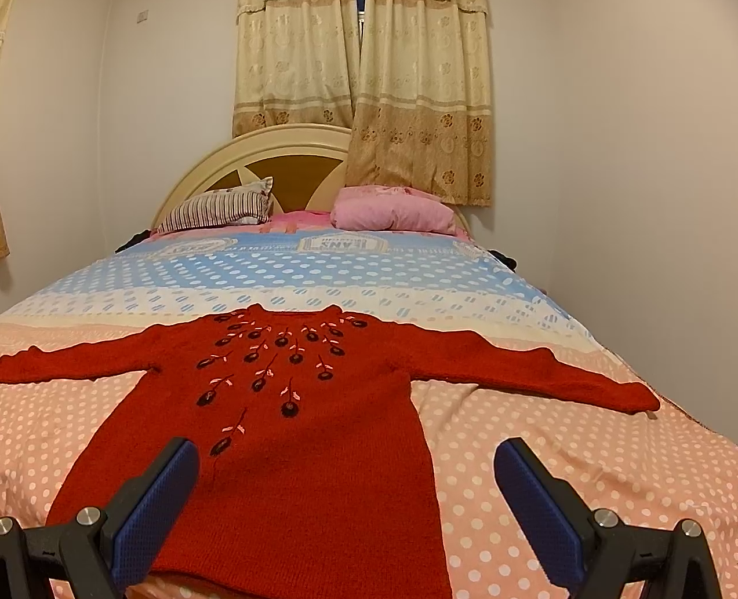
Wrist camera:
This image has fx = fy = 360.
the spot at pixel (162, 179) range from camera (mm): 1948
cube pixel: not in the image
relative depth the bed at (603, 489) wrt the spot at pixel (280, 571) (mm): 68
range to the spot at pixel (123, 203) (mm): 1978
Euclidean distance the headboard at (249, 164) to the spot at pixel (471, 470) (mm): 2047
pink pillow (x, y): (393, 212)
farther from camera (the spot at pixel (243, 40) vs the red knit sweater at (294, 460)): spot at pixel (243, 40)
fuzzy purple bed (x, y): no fuzzy purple bed visible
